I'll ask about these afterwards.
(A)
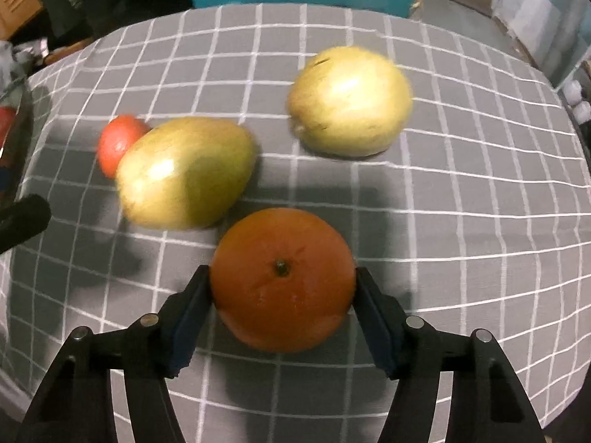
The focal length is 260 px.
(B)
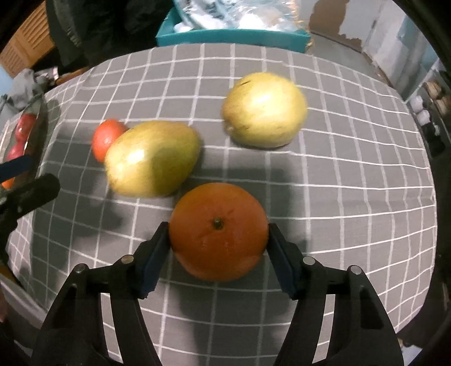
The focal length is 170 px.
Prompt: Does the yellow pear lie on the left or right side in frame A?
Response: left

